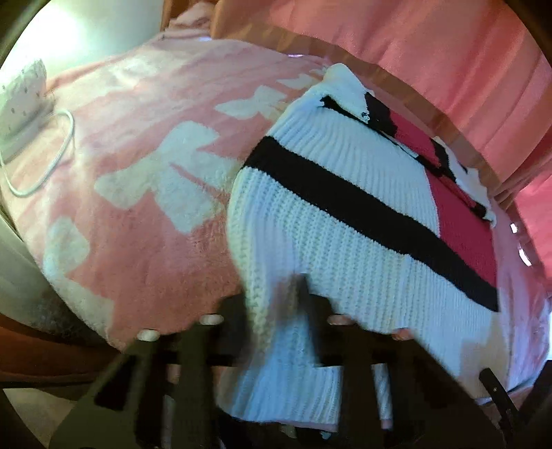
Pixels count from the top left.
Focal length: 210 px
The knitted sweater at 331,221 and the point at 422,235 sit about 11 cm from each other.
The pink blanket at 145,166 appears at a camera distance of 15 cm.
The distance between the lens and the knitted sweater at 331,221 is 16 cm.
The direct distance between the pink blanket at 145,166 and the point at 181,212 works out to 6 cm.
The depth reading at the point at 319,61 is 40 cm.
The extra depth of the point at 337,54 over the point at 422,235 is 18 cm.
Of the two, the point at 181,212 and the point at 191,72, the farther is the point at 191,72.
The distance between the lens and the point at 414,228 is 18 cm.
